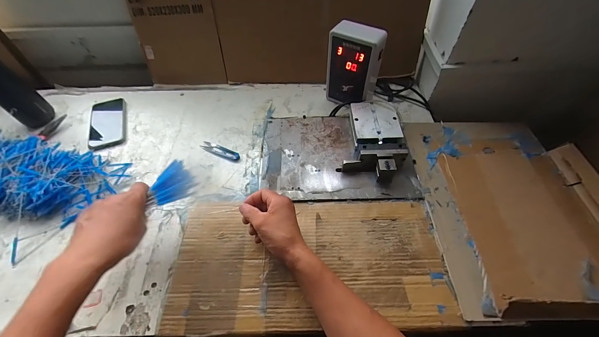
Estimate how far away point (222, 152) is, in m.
0.588
